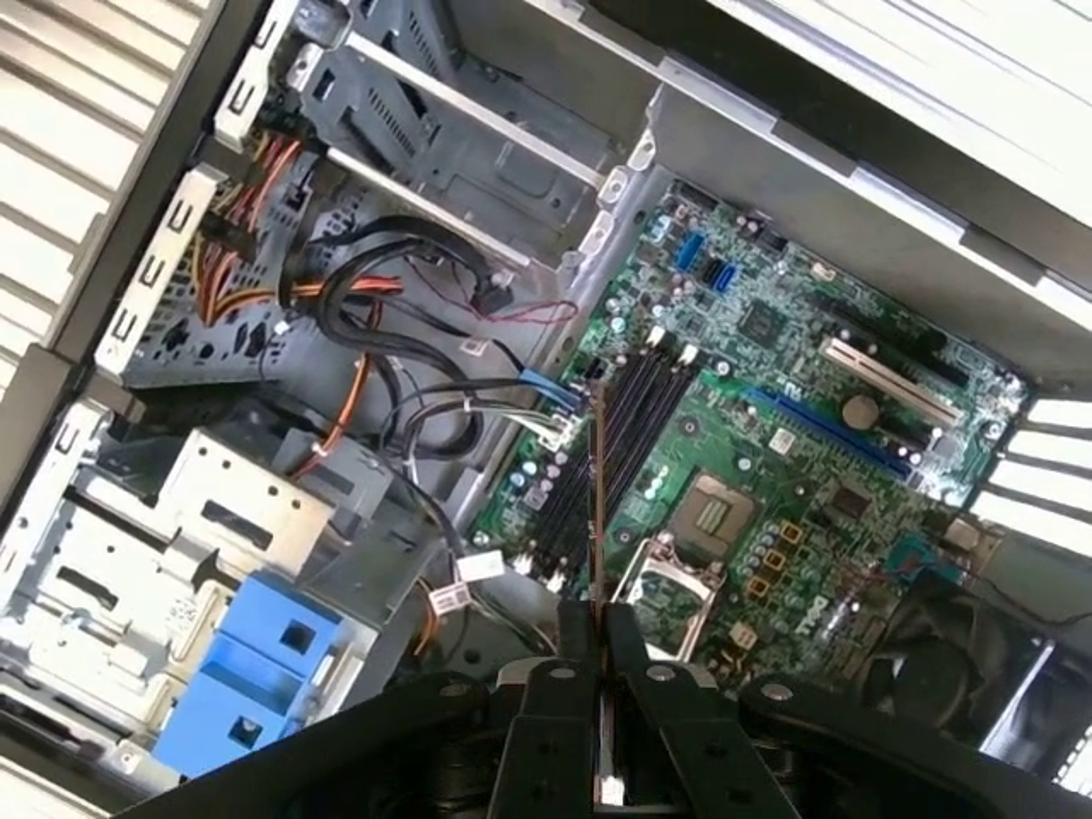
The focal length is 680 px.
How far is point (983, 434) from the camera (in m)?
0.391
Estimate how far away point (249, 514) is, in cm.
25.2
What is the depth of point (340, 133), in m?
0.284
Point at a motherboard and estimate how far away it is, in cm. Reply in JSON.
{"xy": [802, 430], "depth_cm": 39.1}
